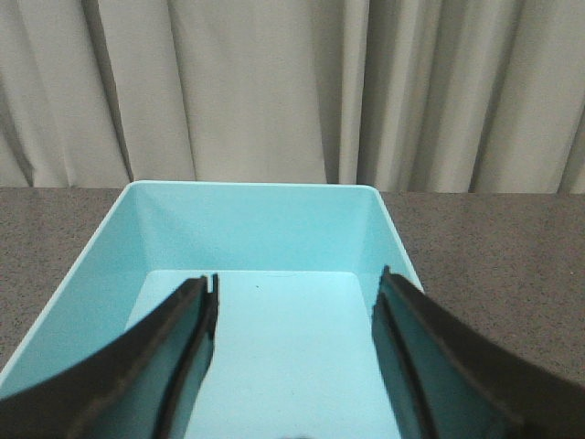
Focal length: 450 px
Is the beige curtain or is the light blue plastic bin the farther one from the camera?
The beige curtain
